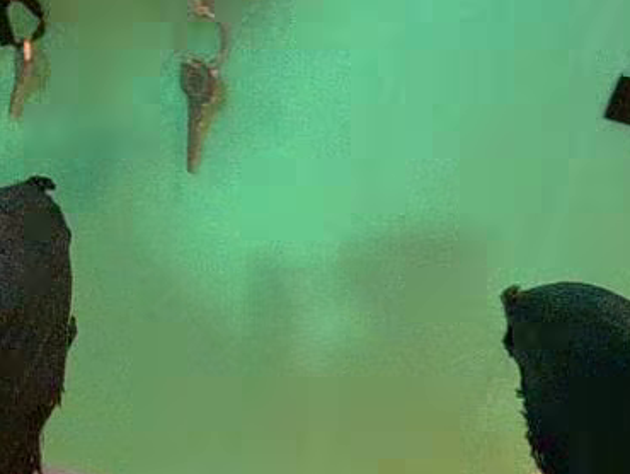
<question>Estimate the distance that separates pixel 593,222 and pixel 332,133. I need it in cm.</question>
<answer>About 11 cm.</answer>
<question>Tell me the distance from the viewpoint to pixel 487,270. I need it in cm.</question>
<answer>About 31 cm.</answer>
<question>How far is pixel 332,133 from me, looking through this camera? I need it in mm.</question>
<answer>About 295 mm.</answer>
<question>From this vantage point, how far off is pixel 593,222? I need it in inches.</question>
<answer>About 12 in.</answer>
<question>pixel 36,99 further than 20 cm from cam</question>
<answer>Yep.</answer>
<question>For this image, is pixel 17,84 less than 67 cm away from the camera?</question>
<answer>Yep.</answer>
